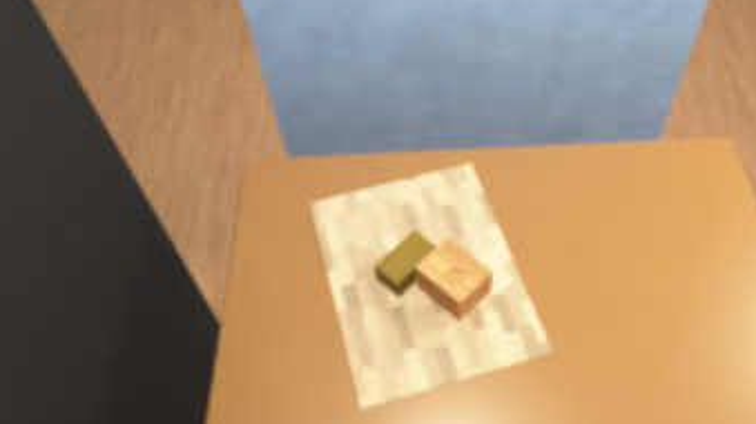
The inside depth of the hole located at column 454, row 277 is 0.5 cm.
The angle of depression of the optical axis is 53°.
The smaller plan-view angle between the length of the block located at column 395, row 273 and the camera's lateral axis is 45°.
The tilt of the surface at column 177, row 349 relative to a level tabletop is 90°.
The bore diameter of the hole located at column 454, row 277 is 2.7 cm.
